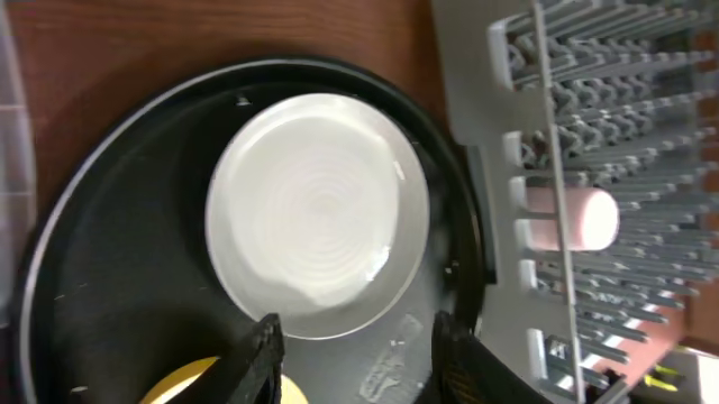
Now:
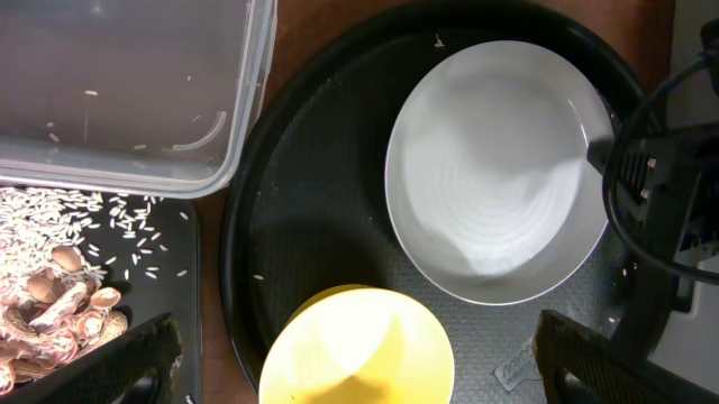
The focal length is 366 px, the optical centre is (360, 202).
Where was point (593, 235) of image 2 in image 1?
[420, 243]
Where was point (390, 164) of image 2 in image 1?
[214, 230]
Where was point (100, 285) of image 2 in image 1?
out of view
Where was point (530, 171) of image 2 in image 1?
[356, 202]
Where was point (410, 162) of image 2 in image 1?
[237, 220]
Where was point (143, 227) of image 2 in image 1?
out of view
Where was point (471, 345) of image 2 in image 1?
[334, 373]
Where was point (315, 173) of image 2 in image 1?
[129, 256]
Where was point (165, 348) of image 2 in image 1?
on the gripper
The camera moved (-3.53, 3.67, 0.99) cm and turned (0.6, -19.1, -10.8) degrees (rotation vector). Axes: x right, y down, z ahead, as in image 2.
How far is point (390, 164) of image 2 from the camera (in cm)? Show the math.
In image 1: (214, 230)
Lens distortion: small
Without the rotation = (214, 230) rotated by (-0.6, 19.1, 10.8) degrees = (340, 217)
Disparity in y = 217 - 164 = 53 px
Pixels from centre = 217 - 202 = 15 px
Depth = (focal length · move down - pixels from centre · move ahead) / disparity = (366 · 3.67 - 15 · 0.99) / 53 = (1343.22 - 14.85) / 53 = 1328.37 / 53 = 25.1 cm
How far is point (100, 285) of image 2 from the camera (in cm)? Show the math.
In image 1: out of view, so can't triangulate
Depth ≈ 22.5 cm
